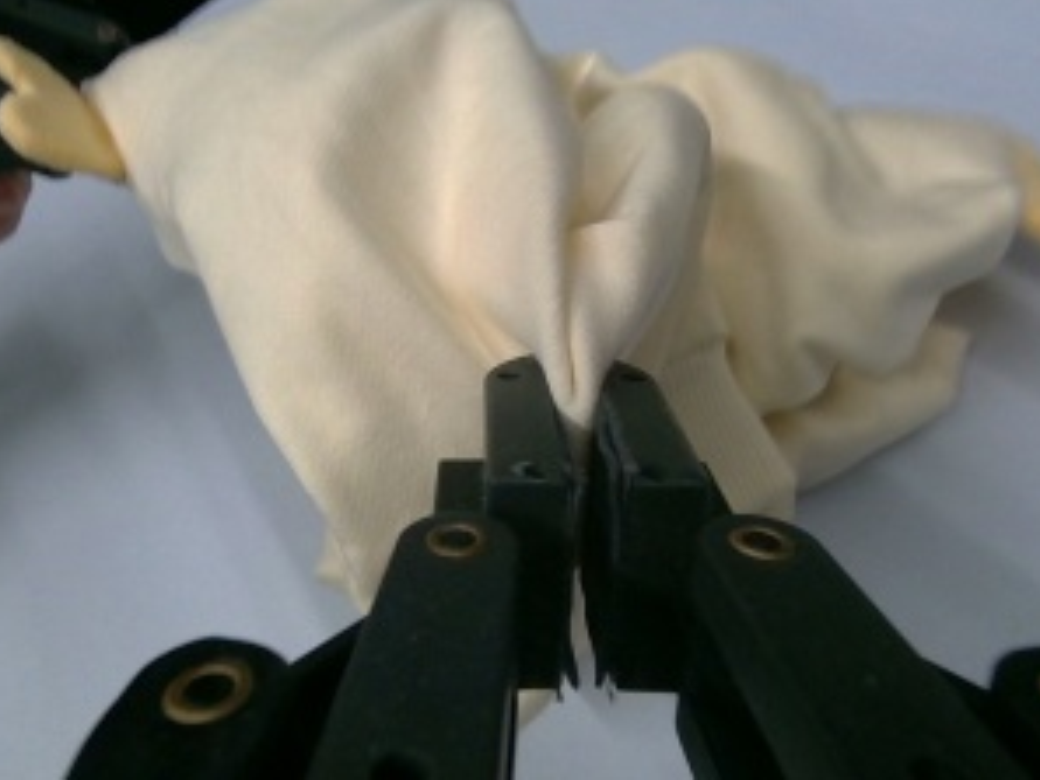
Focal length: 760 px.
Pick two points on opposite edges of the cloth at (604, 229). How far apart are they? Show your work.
Physical span ≈ 17.1 cm
Opposite edges: (218, 316), (1011, 138)
Span in the image = √((1011 - 218)² + (316 - 138)²) = 813 px
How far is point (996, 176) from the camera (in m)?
0.158
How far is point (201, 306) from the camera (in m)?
0.323
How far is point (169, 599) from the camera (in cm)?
24.7
